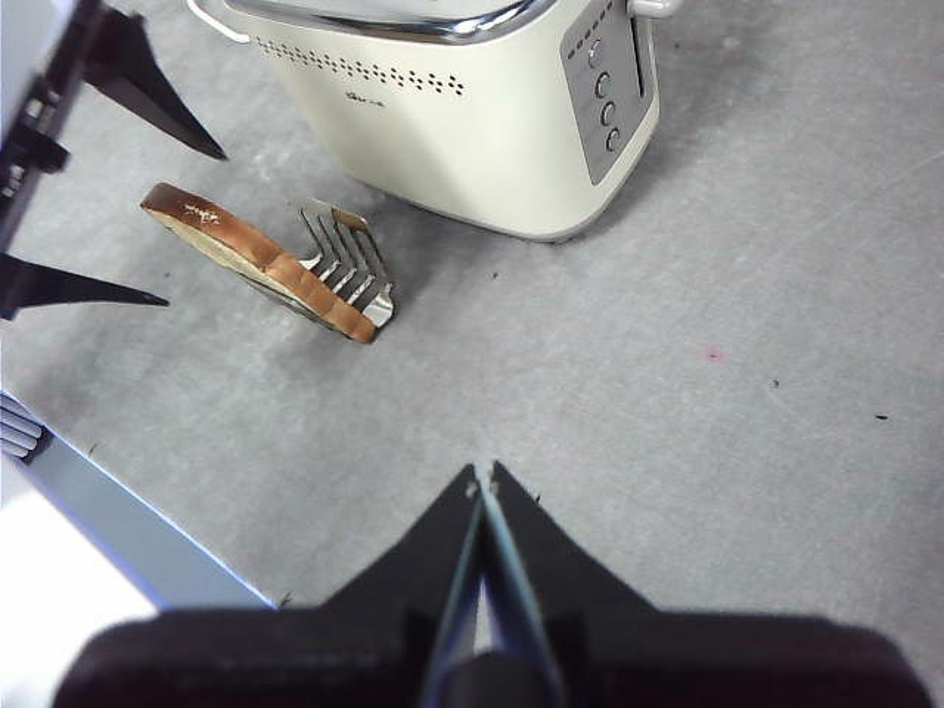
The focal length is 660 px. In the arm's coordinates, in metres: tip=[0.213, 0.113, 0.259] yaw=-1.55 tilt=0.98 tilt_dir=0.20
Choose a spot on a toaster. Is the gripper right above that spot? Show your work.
Toaster: at (503, 114)
Spot straight below the gripper: (607, 686)
Offset right in the image: about -0.020 m
Offset up in the image: about 0.257 m
Image right, in the arm's axes = (cos(yaw), sin(yaw)) = (cos(-1.55), sin(-1.55)) = (0.021, -1.000)
Image up, in the arm's axes = (-sin(yaw), cos(yaw)) = (1.000, 0.021)
Move = offset right * image right + offset up * image up = -0.020 * (0.021, -1.000) + 0.257 * (1.000, 0.021) = (0.257, 0.025) m
Target = tip + move = (0.213, 0.113) + (0.257, 0.025) = (0.470, 0.138) m
Length of the move = sqrt(0.257^2 + 0.025^2) = 0.258 m
Lined up (within 0.02 m)? 0.258 >= 0.02, so no
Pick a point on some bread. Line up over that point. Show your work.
Bread: at (208, 227)
Spot straight below the gripper: (607, 686)
Offset right in the image: about -0.182 m
Offset up in the image: about 0.209 m
Image right, in the arm's axes = (cos(yaw), sin(yaw)) = (cos(-1.55), sin(-1.55)) = (0.021, -1.000)
Image up, in the arm's axes = (-sin(yaw), cos(yaw)) = (1.000, 0.021)
Move = offset right * image right + offset up * image up = -0.182 * (0.021, -1.000) + 0.209 * (1.000, 0.021) = (0.205, 0.186) m
Target = tip + move = (0.213, 0.113) + (0.205, 0.186) = (0.418, 0.299) m
Length of the move = sqrt(0.205^2 + 0.186^2) = 0.277 m
Lined up before the move (within 0.02 m)? 0.277 >= 0.02, so no
